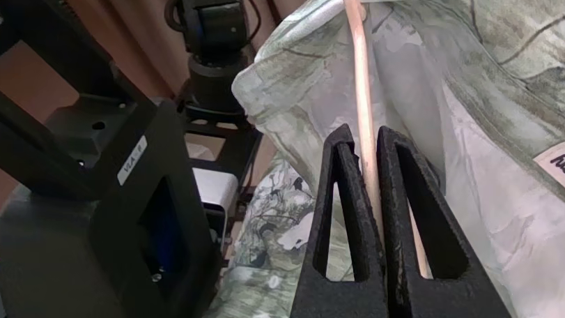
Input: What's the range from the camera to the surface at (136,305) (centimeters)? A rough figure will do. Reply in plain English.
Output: Along the camera's viewing axis, the surface at (136,305) is 36 cm out.
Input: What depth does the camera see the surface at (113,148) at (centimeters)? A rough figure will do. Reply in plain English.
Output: From the lens, the surface at (113,148) is about 31 cm away.
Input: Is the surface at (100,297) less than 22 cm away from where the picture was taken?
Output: no
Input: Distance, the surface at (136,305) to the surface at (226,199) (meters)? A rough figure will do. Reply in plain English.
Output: In the real scene, the surface at (136,305) and the surface at (226,199) are separated by 0.23 m, point to point.
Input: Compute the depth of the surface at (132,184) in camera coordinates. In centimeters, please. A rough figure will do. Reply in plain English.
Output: The camera sees the surface at (132,184) at a depth of 32 cm.
